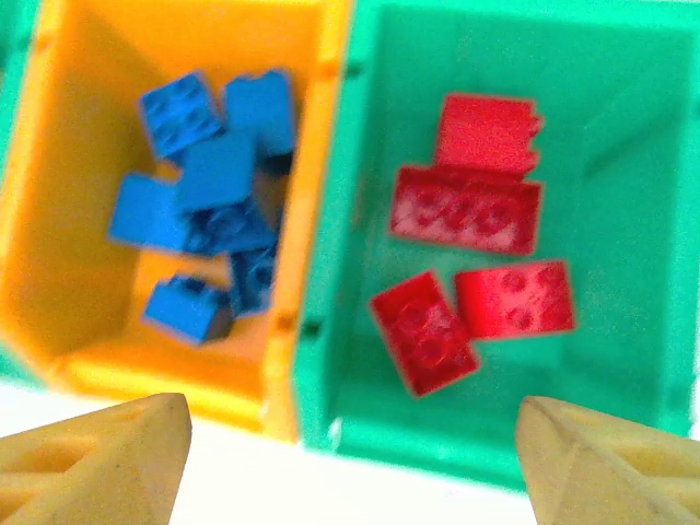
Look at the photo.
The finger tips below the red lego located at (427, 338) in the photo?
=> Yes.
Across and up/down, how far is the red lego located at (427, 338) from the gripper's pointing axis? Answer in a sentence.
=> Shift 32 mm to the right and 42 mm down.
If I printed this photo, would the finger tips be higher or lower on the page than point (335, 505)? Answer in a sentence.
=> The finger tips are higher in the photo.
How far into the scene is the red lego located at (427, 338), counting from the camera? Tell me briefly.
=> Around 188 mm.
